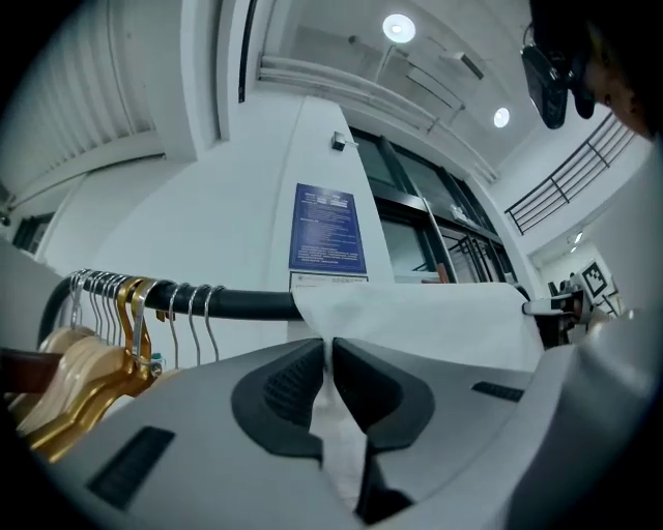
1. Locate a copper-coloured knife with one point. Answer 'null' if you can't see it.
null
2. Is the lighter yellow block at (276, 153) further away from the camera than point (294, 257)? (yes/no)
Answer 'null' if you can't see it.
null
